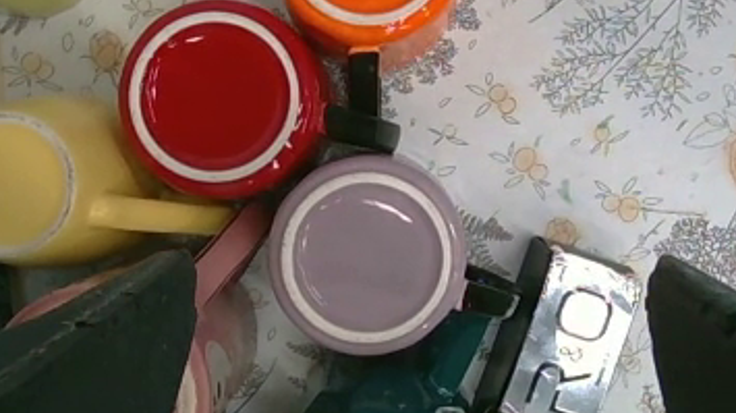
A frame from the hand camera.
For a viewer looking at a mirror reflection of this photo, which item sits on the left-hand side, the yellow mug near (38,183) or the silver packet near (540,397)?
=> The silver packet.
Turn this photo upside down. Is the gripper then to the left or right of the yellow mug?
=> Left.
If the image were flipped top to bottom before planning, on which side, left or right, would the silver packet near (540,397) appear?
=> Right.
